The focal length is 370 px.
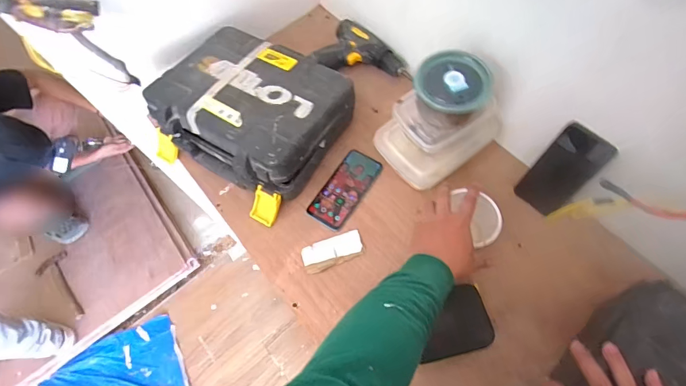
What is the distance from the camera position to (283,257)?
669mm

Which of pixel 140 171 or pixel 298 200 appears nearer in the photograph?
pixel 298 200

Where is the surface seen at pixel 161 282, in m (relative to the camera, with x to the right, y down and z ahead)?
(-0.693, 0.341, 1.421)

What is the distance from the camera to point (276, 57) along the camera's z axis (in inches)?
28.28

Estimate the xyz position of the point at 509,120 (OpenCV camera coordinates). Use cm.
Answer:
(30.8, -13.4, 69.1)

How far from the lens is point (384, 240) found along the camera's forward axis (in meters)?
0.666

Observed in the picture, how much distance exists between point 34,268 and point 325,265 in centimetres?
146.5

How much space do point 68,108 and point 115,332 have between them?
2.764 ft

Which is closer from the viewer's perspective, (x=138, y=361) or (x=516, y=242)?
(x=516, y=242)

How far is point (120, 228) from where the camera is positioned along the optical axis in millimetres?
1476

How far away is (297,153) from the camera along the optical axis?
2.046 feet

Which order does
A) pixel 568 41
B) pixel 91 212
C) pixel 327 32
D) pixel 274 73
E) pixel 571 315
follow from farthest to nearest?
pixel 91 212, pixel 327 32, pixel 274 73, pixel 571 315, pixel 568 41

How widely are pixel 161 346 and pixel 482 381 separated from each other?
124.7 centimetres

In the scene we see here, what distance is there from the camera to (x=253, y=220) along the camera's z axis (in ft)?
2.254

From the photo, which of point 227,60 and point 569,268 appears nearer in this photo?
point 569,268

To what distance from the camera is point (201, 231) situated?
1.616m

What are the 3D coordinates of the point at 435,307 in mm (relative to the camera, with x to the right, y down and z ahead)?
(103, 127, 415)

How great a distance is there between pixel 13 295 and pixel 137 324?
504mm

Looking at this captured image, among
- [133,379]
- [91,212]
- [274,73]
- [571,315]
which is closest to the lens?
[571,315]

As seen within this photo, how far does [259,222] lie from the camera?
68.7 cm

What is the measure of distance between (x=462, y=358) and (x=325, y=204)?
1.113ft

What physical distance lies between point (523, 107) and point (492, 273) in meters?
0.295

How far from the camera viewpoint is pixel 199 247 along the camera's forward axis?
1571 millimetres
